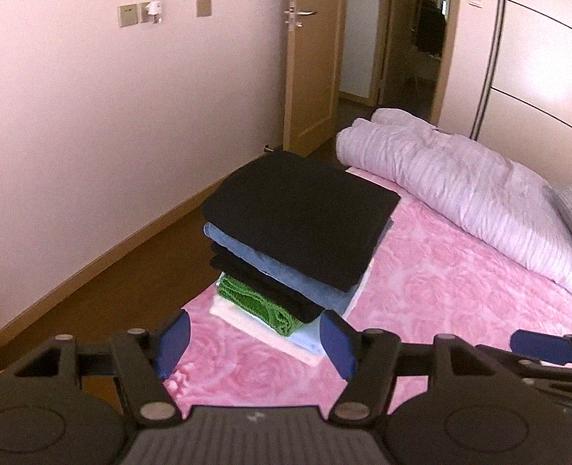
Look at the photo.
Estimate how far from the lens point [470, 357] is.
Approximately 7.9cm.
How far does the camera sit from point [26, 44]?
Approximately 69.1cm.
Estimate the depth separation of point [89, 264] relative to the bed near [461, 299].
Approximately 56.9cm.
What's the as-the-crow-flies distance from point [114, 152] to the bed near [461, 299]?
Approximately 133.5cm.
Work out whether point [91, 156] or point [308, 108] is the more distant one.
Point [308, 108].
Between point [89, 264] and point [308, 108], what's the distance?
Approximately 157.2cm.
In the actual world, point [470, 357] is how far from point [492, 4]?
Approximately 240.1cm.
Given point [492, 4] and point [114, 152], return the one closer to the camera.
Point [114, 152].
